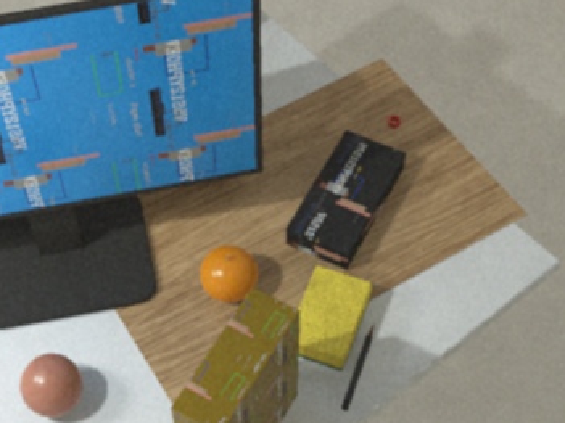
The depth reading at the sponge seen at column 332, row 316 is 1.32 metres.
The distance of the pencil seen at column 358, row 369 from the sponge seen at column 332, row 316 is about 0.07 metres.
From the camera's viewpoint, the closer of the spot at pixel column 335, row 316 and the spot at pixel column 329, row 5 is the spot at pixel column 335, row 316.
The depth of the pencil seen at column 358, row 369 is 1.31 metres.
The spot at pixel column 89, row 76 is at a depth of 1.13 metres.
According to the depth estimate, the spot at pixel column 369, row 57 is 2.55 metres from the camera.
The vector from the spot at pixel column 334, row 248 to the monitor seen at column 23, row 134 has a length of 0.41 metres.
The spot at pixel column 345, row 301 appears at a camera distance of 1.33 metres.
